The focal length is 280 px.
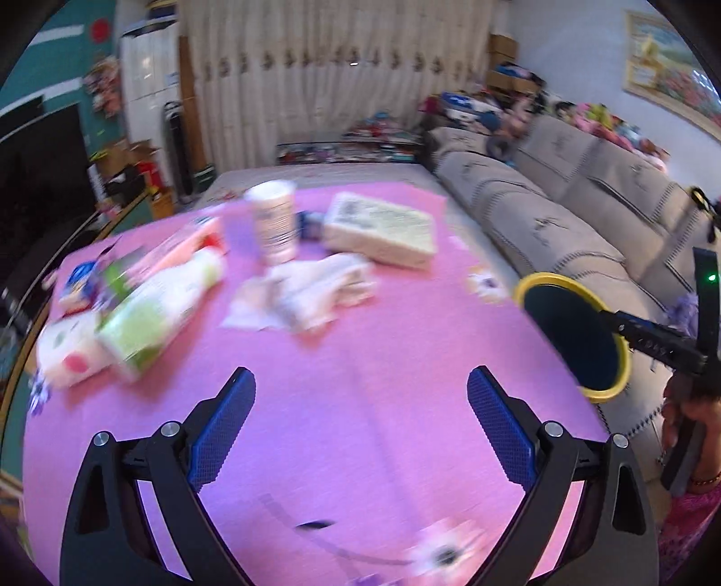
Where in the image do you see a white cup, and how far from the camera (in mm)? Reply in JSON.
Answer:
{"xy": [274, 221], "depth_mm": 259}

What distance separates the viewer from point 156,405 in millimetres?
161

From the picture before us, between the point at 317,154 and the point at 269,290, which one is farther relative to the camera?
the point at 317,154

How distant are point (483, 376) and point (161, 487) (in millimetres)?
109

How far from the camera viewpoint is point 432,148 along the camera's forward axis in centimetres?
191.2

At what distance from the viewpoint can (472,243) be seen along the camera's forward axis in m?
1.291

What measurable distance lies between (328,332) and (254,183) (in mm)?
1962

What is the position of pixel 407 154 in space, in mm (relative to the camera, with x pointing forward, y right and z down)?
(2178, 435, -1249)

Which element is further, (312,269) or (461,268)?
(461,268)

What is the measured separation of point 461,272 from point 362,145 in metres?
2.313

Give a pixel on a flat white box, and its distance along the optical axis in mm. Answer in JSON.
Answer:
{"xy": [383, 227], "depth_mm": 275}

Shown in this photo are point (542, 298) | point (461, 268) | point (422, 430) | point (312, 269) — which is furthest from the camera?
point (542, 298)

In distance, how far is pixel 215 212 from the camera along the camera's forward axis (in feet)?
1.104

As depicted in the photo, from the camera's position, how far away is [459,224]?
56.04 inches

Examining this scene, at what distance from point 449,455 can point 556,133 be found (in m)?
2.088

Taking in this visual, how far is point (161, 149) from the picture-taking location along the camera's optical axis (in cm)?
157.2

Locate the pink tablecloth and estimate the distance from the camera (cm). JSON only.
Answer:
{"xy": [361, 361], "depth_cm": 20.7}

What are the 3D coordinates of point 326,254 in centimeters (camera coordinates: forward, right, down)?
(29.9, -3.4, -4.6)

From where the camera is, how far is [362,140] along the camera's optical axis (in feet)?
7.130

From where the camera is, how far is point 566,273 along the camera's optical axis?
79.9 centimetres
